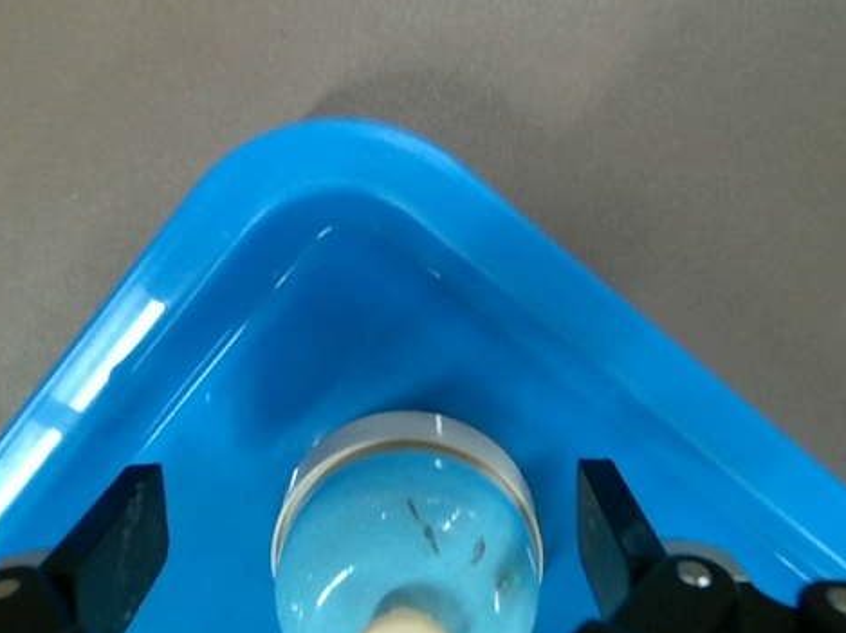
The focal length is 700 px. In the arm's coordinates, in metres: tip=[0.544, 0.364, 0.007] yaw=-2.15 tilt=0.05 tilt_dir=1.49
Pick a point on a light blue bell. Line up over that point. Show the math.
Light blue bell: pixel (408, 522)
Spot straight below the gripper: (371, 473)
Gap right in the picture: about 0.010 m
Gap up in the picture: about 0.003 m
Picture right, in the arm's axes = (cos(yaw), sin(yaw)) = (cos(-2.15), sin(-2.15)) = (-0.547, -0.837)
Picture up, in the arm's axes = (-sin(yaw), cos(yaw)) = (0.837, -0.547)
Move = gap right * picture right + gap up * picture up = 0.010 * (-0.547, -0.837) + 0.003 * (0.837, -0.547) = (-0.003, -0.010) m
Goal = tip + move = (0.544, 0.364) + (-0.003, -0.010) = (0.541, 0.354) m
Length of the move = sqrt((-0.003)^2 + (-0.010)^2) = 0.010 m
Lined up already (within 0.02 m)? 0.010 < 0.02, so yes
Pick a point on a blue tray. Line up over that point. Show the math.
Blue tray: pixel (376, 154)
Spot straight below the gripper: (371, 473)
Gap right in the picture: about 0.005 m
Gap up in the picture: about 0.076 m
Picture right, in the arm's axes = (cos(yaw), sin(yaw)) = (cos(-2.15), sin(-2.15)) = (-0.547, -0.837)
Picture up, in the arm's axes = (-sin(yaw), cos(yaw)) = (0.837, -0.547)
Move = gap right * picture right + gap up * picture up = 0.005 * (-0.547, -0.837) + 0.076 * (0.837, -0.547) = (0.061, -0.046) m
Goal = tip + move = (0.544, 0.364) + (0.061, -0.046) = (0.605, 0.318) m
Length of the move = sqrt(0.061^2 + (-0.046)^2) = 0.076 m
Lined up already (within 0.02 m)? 0.076 >= 0.02, so no
